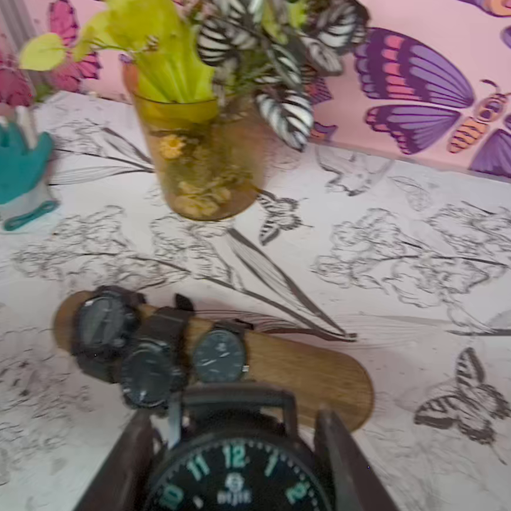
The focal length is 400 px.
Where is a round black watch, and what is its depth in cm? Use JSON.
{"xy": [234, 506], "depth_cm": 7.1}
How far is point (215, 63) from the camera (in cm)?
33.0
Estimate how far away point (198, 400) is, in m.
0.080
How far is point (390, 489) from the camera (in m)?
0.300
